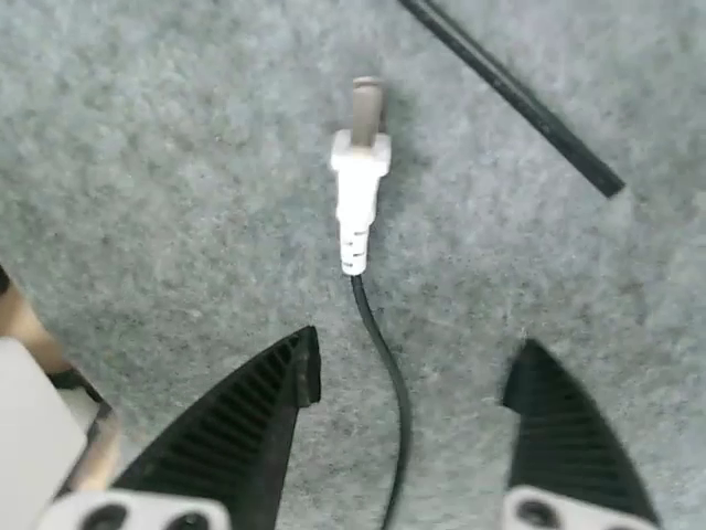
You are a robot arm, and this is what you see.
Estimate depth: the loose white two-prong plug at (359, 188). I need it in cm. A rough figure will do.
13 centimeters

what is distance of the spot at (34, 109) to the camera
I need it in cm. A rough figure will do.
14 centimeters

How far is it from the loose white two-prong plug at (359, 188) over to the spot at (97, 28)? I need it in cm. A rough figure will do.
8 centimeters

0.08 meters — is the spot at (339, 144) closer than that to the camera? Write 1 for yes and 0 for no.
0

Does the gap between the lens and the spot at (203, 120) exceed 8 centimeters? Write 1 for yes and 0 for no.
1

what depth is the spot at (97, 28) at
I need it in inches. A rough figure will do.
5 inches

